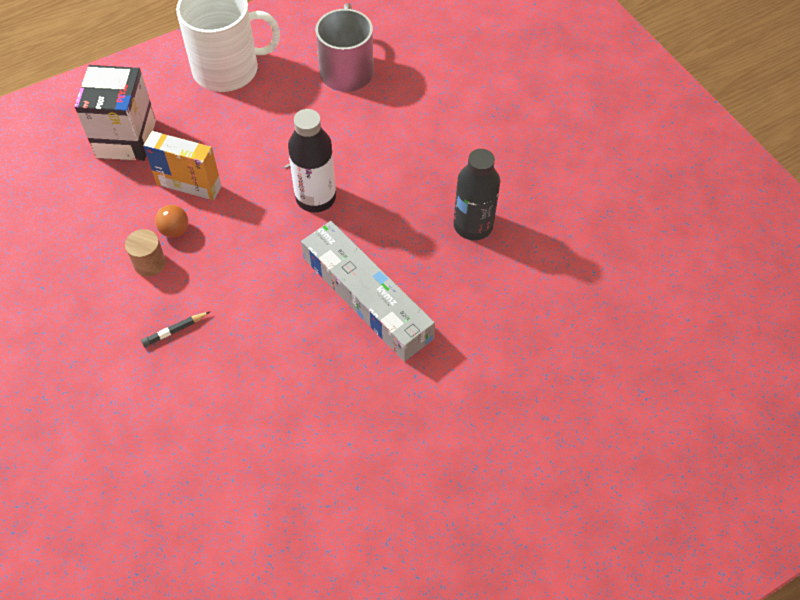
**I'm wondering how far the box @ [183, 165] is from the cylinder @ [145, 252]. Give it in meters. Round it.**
0.12m

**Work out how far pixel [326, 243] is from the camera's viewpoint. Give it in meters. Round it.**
1.12m

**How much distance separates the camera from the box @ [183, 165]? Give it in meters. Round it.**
1.15m

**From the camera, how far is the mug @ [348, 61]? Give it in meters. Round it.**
1.25m

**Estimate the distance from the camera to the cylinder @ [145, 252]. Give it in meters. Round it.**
1.11m

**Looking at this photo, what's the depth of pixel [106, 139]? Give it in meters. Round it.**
1.20m

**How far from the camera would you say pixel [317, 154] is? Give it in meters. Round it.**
1.10m

